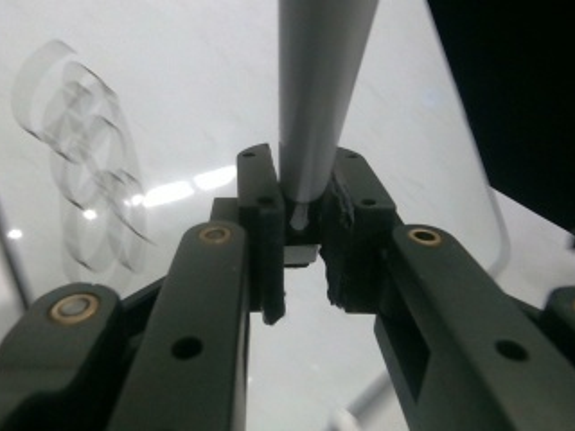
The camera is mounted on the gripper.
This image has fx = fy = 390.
From the camera, how far is the spot at pixel [270, 42]? No need to be exact. Tell me briefly. -> Maybe 241 mm.
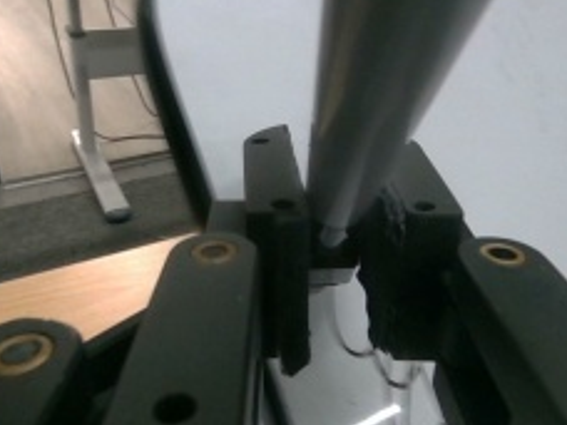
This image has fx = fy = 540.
From the camera, how far is the spot at pixel [458, 78]? No need to be exact. Tell me briefly. -> Maybe 162 mm.
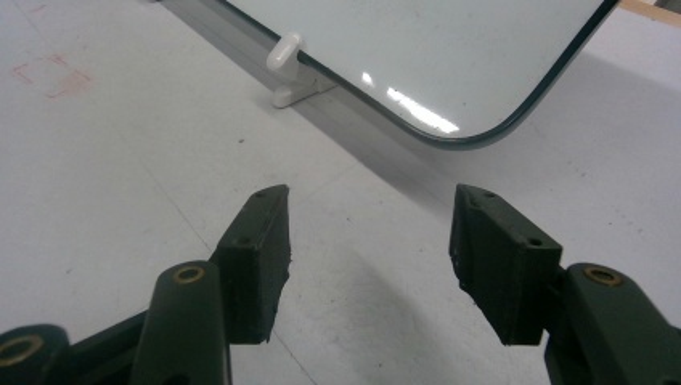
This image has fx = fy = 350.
From the camera, how far is the spot at pixel [664, 294]? No need to be exact. Tell me briefly. -> Maybe 139 mm.
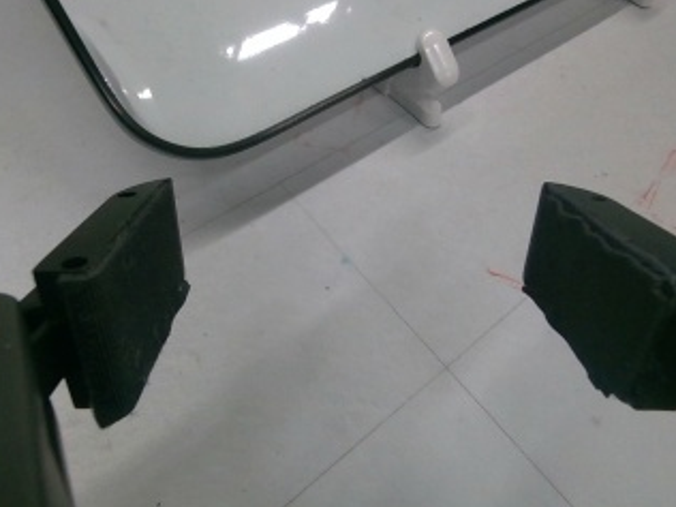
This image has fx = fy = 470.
From the camera, how far is the spot at pixel [529, 347]? No need to be exact. Tell me briefly. -> Maybe 155 mm.
